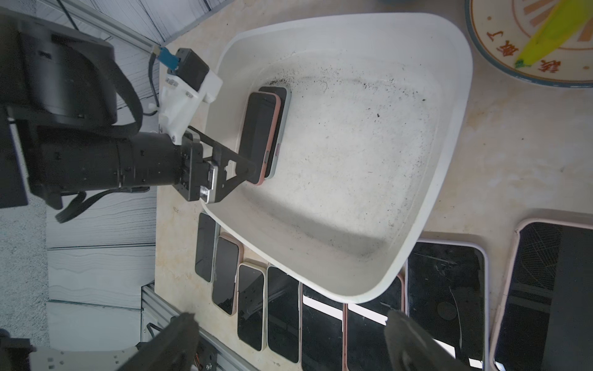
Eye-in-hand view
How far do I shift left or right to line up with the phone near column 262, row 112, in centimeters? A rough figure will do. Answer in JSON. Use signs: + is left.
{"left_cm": 5}
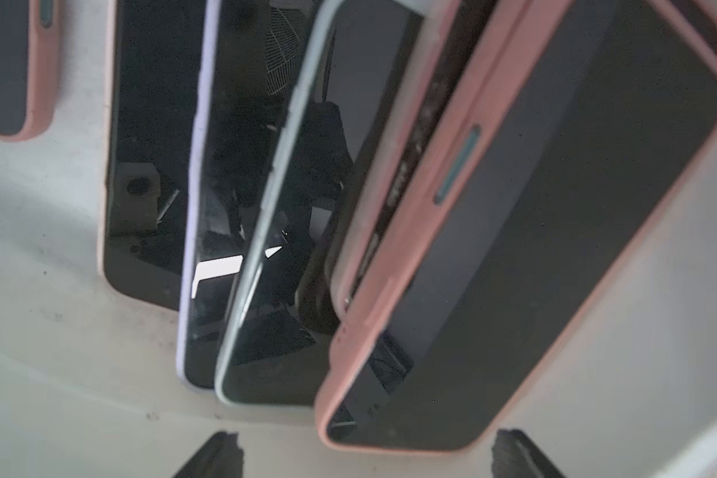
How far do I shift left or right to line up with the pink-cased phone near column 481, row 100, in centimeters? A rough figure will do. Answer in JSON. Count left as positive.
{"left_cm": -3}
